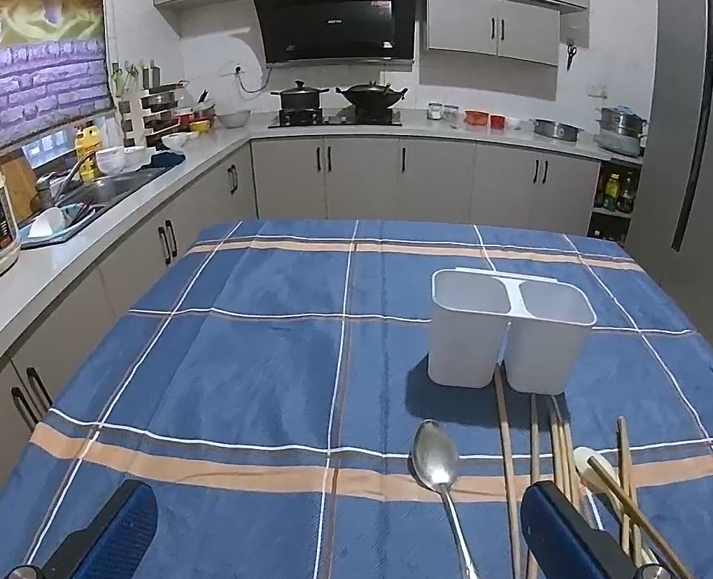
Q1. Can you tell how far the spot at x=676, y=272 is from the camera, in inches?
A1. around 58.7 in

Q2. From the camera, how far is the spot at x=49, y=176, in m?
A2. around 1.160 m

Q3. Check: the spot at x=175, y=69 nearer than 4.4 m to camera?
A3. yes

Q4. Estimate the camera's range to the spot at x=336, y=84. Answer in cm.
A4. around 248.1 cm

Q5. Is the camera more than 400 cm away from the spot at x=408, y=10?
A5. no

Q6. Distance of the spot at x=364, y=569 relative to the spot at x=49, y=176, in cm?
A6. around 151.4 cm

